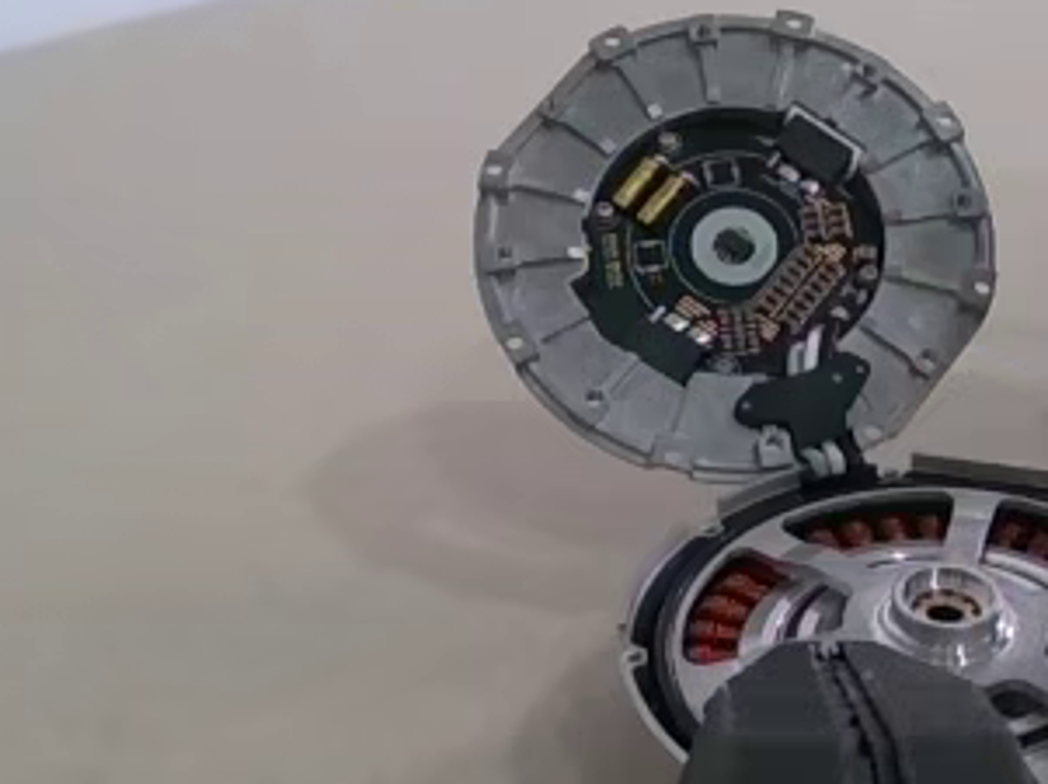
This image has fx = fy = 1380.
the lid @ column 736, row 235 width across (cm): 8
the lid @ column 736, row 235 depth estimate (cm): 22
